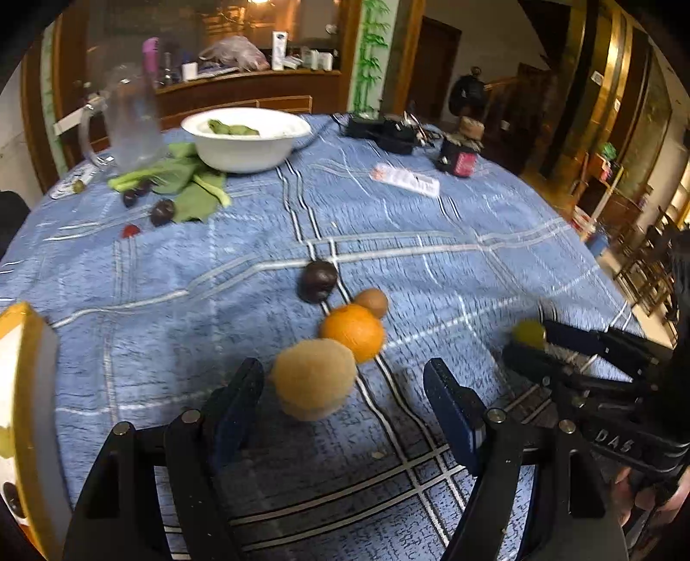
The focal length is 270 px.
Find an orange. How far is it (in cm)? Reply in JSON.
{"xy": [353, 326], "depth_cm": 12.6}
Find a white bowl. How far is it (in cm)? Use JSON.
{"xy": [226, 152], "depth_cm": 22.3}
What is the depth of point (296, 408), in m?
0.103
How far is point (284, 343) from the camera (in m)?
0.144
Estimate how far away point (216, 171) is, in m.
0.259
